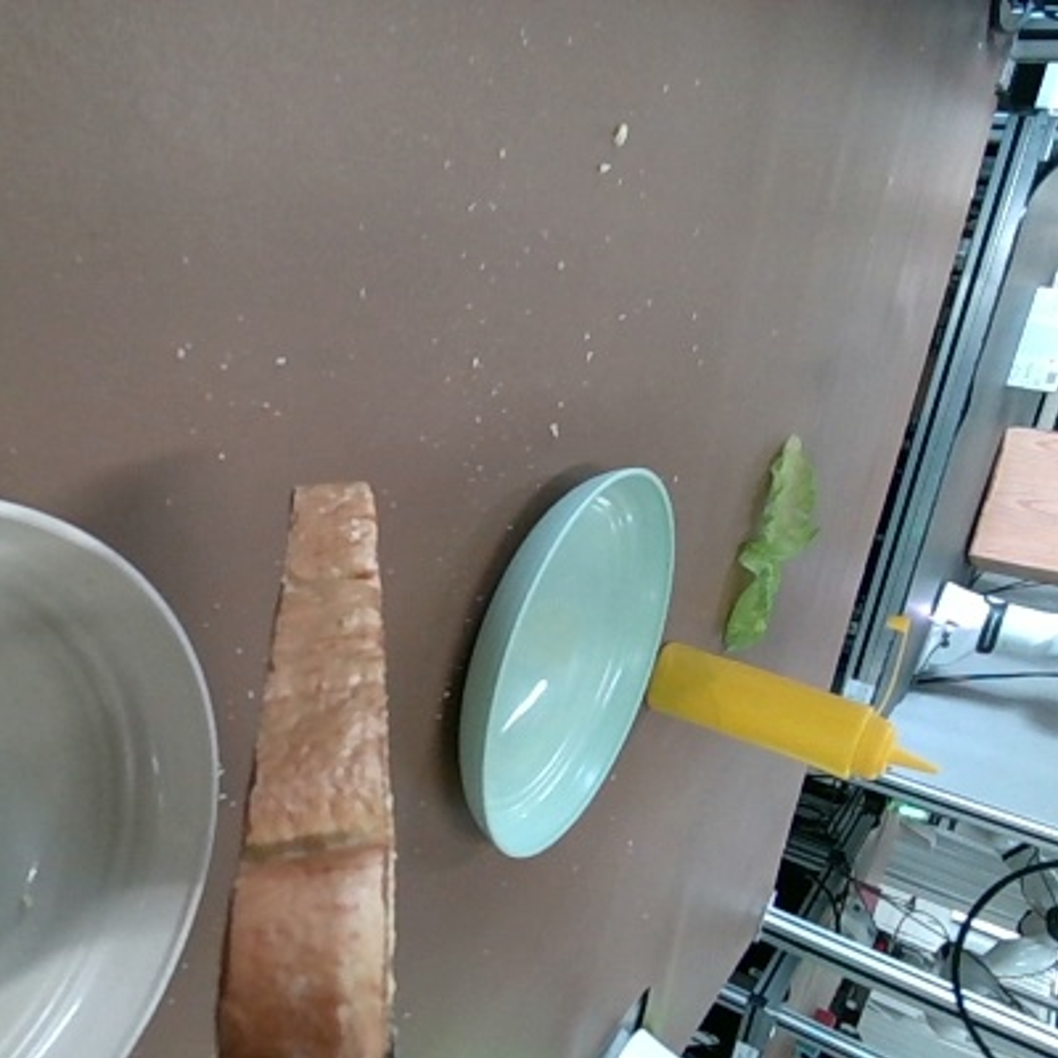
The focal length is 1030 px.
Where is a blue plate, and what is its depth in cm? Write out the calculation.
Location: (569, 636)
Opposite edges: (499, 848), (626, 470)
Span in the image = sqrt((626 - 499)^2 + (848 - 470)^2) = 399 px
True span: about 19.1 cm
Depth = focal length * true span / span in the image = 1030 * 19.1 / 399 = 49.3 cm
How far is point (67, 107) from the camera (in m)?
0.219
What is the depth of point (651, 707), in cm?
69.7
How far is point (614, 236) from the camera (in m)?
0.450
